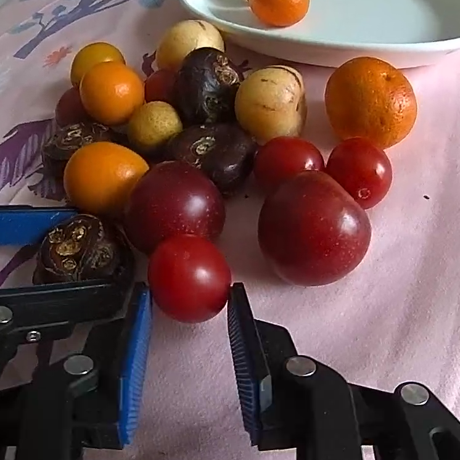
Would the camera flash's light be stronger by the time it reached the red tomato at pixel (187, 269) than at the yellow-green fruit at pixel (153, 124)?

Yes

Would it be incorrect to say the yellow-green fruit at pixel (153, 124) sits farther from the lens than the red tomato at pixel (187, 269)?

No

